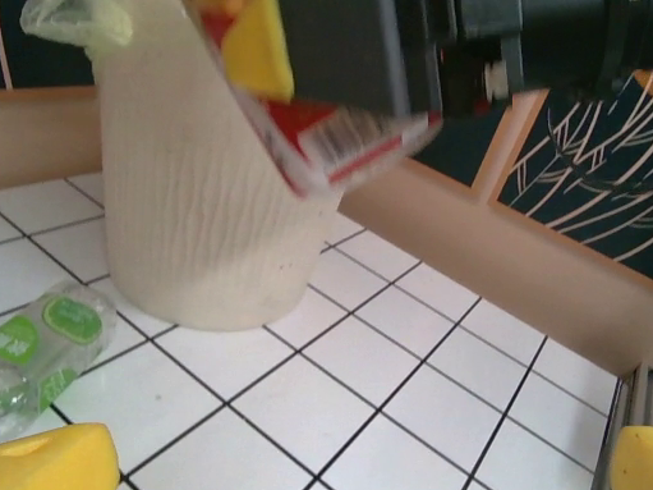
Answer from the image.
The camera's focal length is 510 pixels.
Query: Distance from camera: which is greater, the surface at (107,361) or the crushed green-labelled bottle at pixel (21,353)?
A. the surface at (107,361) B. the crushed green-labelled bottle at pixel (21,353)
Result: A. the surface at (107,361)
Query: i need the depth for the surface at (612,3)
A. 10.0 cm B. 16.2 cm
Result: B. 16.2 cm
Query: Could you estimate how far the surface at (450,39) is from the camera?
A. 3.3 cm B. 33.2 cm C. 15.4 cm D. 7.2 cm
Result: C. 15.4 cm
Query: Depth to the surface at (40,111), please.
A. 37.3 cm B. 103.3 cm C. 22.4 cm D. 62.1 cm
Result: D. 62.1 cm
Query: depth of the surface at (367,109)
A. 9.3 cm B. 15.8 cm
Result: B. 15.8 cm
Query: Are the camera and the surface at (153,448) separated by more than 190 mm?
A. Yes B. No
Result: A. Yes
